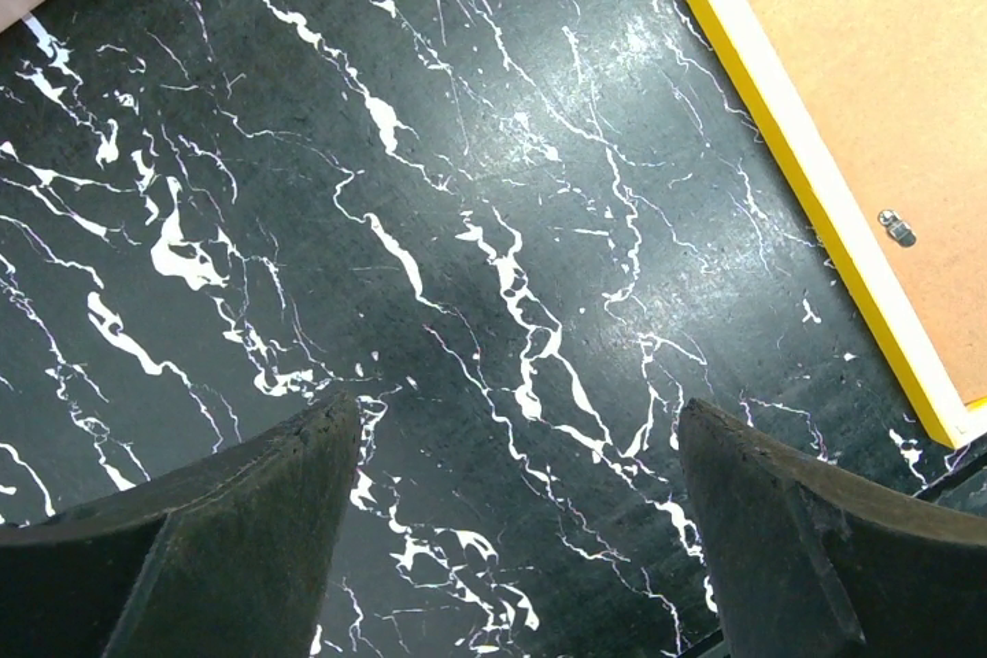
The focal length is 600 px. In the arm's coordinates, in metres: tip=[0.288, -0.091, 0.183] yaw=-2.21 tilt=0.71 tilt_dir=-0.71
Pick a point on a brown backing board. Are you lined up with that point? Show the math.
Brown backing board: pixel (958, 92)
Spot straight below the gripper: (503, 315)
Offset right in the image ≈ 0.229 m
Offset up in the image ≈ 0.113 m
Image right, in the arm's axes = (cos(yaw), sin(yaw)) = (cos(-2.21), sin(-2.21)) = (-0.597, -0.803)
Image up, in the arm's axes = (-sin(yaw), cos(yaw)) = (0.803, -0.597)
Move = offset right × image right + offset up × image up = 0.229 × (-0.597, -0.803) + 0.113 × (0.803, -0.597) = (-0.046, -0.251) m
Target = tip + move = (0.288, -0.091) + (-0.046, -0.251) = (0.242, -0.342) m
Distance to move = √((-0.046)² + (-0.251)²) = 0.255 m
Lined up (within 0.02 m)? 0.255 ≥ 0.02, so no
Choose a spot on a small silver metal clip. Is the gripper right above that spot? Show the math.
Small silver metal clip: pixel (890, 220)
Spot straight below the gripper: (503, 315)
Offset right in the image ≈ 0.198 m
Offset up in the image ≈ 0.050 m
Image right, in the arm's axes = (cos(yaw), sin(yaw)) = (cos(-2.21), sin(-2.21)) = (-0.597, -0.803)
Image up, in the arm's axes = (-sin(yaw), cos(yaw)) = (0.803, -0.597)
Move = offset right × image right + offset up × image up = 0.198 × (-0.597, -0.803) + 0.050 × (0.803, -0.597) = (-0.078, -0.189) m
Target = tip + move = (0.288, -0.091) + (-0.078, -0.189) = (0.210, -0.280) m
Distance to move = √((-0.078)² + (-0.189)²) = 0.204 m
Lined up (within 0.02 m)? 0.204 ≥ 0.02, so no
